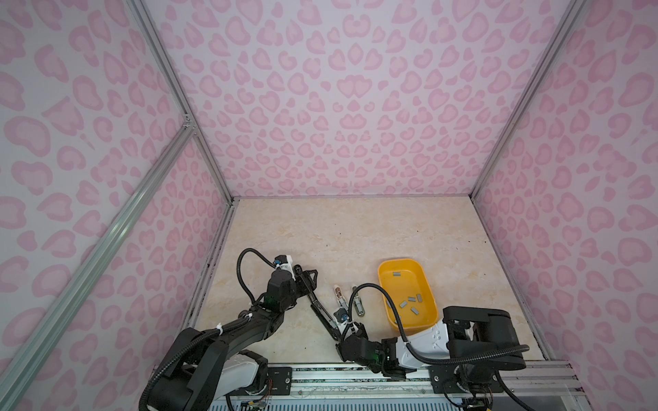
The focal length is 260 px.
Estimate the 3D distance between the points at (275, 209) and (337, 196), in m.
0.306
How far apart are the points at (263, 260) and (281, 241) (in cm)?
30.5
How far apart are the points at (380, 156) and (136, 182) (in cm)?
85.9
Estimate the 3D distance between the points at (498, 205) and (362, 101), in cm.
72.7
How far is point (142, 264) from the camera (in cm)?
74.5
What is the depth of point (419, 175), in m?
1.182
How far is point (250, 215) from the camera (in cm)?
117.8
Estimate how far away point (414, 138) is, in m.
1.038
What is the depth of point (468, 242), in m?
1.068
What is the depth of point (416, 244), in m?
1.066
